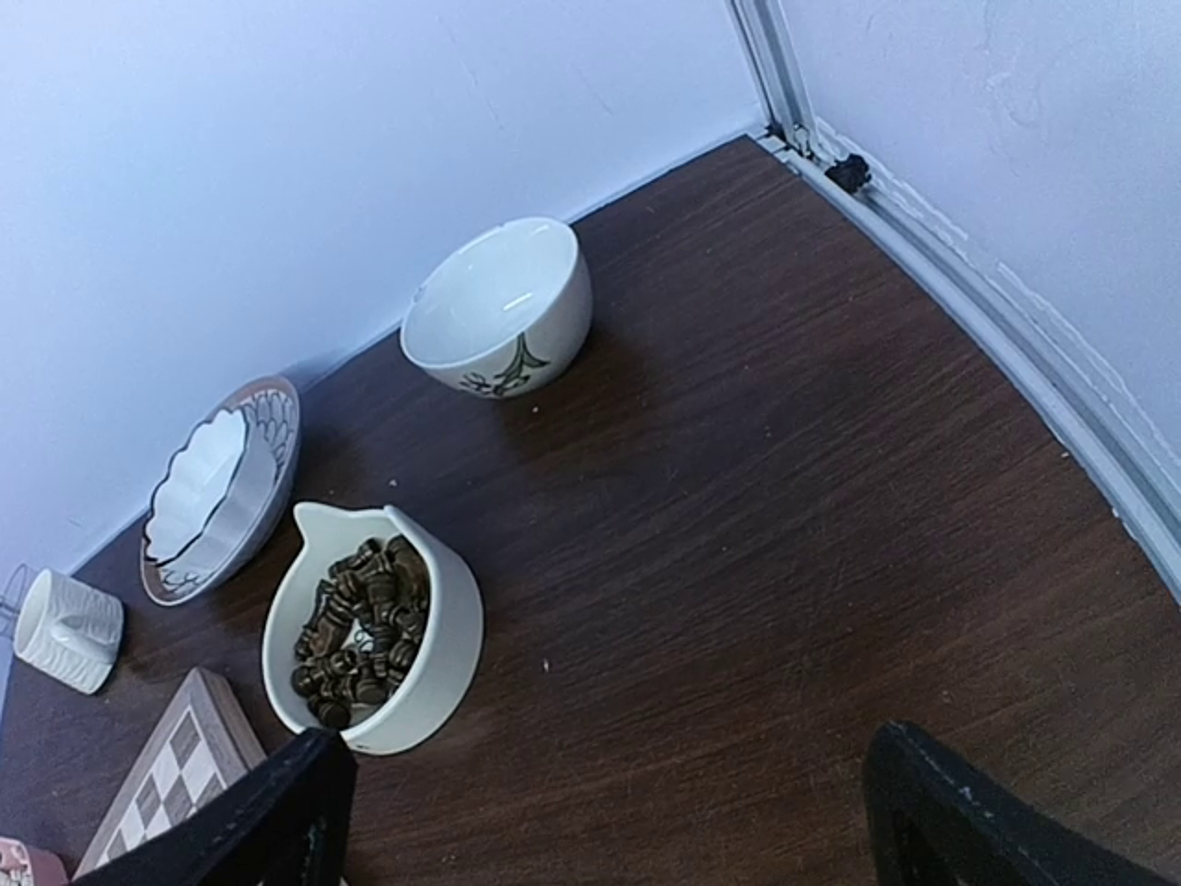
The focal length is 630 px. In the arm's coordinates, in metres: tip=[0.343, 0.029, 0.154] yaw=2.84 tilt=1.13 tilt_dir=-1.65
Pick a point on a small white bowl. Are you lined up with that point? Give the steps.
Small white bowl: at (506, 309)
Spot straight below the gripper: (779, 808)
Offset right in the image ~ -0.115 m
Offset up in the image ~ 0.289 m
Image right, in the arm's axes = (cos(yaw), sin(yaw)) = (cos(2.84), sin(2.84)) = (-0.955, 0.297)
Image up, in the arm's axes = (-sin(yaw), cos(yaw)) = (-0.297, -0.955)
Move = offset right * image right + offset up * image up = -0.115 * (-0.955, 0.297) + 0.289 * (-0.297, -0.955) = (0.024, -0.310) m
Target = tip + move = (0.343, 0.029) + (0.024, -0.310) = (0.367, -0.281) m
Length of the move = sqrt(0.024**2 + (-0.310)**2) = 0.311 m
Lined up (within 0.02 m)? 0.311 >= 0.02, so no
